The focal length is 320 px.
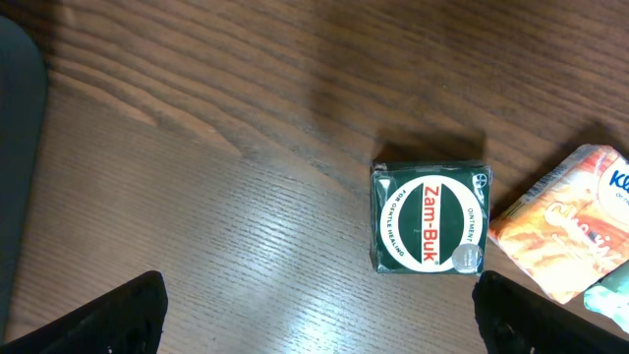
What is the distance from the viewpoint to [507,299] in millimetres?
77

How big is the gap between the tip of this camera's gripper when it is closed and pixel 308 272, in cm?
12.5

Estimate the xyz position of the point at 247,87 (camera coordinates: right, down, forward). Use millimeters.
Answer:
(-43, -56, 197)

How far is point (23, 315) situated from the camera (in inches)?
9.87

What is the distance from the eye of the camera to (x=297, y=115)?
7.77 inches

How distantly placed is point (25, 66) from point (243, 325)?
0.218 meters

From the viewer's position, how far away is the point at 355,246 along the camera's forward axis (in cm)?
20.9

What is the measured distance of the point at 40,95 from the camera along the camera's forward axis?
0.207 meters

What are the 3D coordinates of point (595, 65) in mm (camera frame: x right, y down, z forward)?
(153, -62, 174)

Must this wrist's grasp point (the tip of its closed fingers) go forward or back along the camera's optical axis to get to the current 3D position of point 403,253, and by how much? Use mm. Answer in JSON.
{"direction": "forward", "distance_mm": 84}

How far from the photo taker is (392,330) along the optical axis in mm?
218

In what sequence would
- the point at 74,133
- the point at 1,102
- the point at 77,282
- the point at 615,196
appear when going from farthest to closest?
1. the point at 77,282
2. the point at 74,133
3. the point at 1,102
4. the point at 615,196

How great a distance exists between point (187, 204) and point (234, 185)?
0.037m

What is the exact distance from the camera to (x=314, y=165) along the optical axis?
20.2 centimetres

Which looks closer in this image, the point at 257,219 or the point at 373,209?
the point at 373,209

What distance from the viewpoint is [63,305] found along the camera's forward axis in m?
0.245

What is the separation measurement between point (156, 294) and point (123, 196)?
156mm

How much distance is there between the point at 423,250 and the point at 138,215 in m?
0.191

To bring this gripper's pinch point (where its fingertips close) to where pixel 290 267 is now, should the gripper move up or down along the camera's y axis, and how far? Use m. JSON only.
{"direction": "down", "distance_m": 0.028}

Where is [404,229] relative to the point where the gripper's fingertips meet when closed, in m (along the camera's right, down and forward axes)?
(0.049, -0.005, 0.082)

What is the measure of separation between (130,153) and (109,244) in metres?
0.071

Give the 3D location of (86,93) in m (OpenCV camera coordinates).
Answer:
(-0.153, -0.056, 0.210)

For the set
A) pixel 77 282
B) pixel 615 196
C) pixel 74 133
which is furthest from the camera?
pixel 77 282

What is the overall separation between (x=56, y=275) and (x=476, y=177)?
30.1 cm

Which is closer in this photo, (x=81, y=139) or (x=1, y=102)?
(x=1, y=102)

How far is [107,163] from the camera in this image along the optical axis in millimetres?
218
